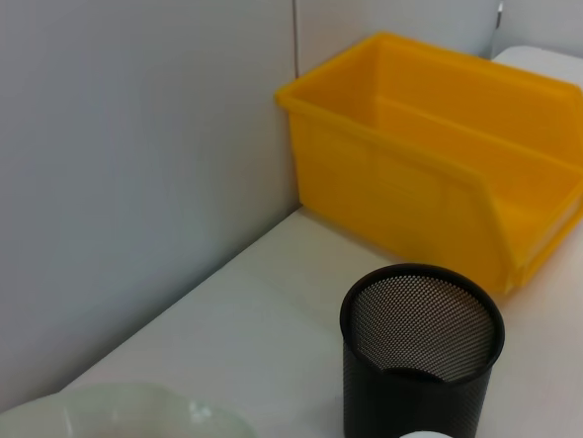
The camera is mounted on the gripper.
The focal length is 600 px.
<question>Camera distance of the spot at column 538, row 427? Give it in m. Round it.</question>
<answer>~0.38 metres.</answer>
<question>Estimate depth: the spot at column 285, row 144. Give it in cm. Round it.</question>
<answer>~52 centimetres.</answer>
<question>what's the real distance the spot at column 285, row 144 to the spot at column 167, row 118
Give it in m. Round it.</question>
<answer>~0.14 metres.</answer>
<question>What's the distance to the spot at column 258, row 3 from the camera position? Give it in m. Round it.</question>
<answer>~0.43 metres.</answer>
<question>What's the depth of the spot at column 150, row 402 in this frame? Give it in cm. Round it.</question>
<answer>~35 centimetres.</answer>
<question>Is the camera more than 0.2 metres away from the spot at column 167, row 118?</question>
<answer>Yep.</answer>
